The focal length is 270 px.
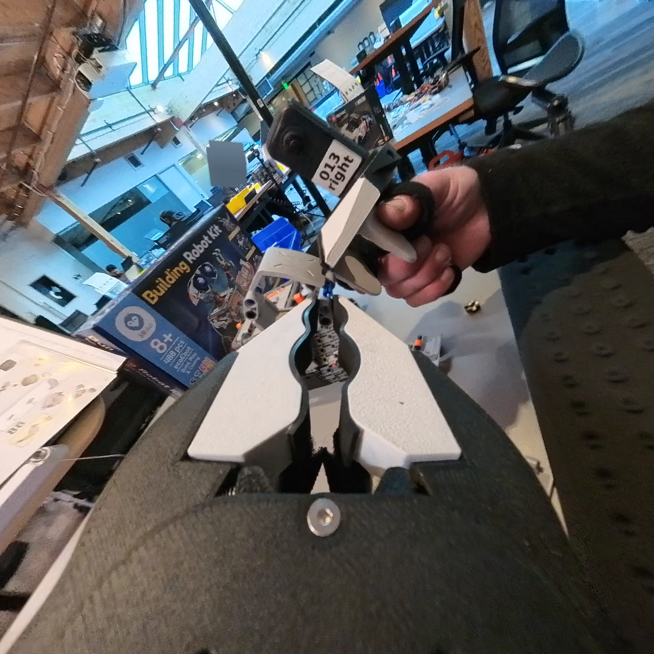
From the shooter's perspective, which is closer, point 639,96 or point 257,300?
point 257,300

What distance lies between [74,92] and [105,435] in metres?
5.282

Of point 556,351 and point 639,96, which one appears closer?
point 556,351

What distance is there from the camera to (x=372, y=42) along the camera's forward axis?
15.080 feet

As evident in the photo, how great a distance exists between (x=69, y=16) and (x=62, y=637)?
571.6 cm

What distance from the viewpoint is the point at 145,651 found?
0.119 feet

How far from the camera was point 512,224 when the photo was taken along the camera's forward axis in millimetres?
225

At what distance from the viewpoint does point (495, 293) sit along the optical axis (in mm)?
310

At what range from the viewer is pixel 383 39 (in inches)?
81.76

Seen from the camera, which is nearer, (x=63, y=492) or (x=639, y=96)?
(x=63, y=492)

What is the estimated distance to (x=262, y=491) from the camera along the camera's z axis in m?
0.056

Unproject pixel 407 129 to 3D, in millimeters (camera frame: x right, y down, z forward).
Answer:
(430, -1060, 1471)

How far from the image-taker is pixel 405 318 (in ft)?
1.205

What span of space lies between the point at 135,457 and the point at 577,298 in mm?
315

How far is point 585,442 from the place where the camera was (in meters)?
0.172

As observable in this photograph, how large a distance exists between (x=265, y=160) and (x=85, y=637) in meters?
3.558

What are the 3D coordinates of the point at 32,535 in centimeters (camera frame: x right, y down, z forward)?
(-238.5, 169.2, 222.5)
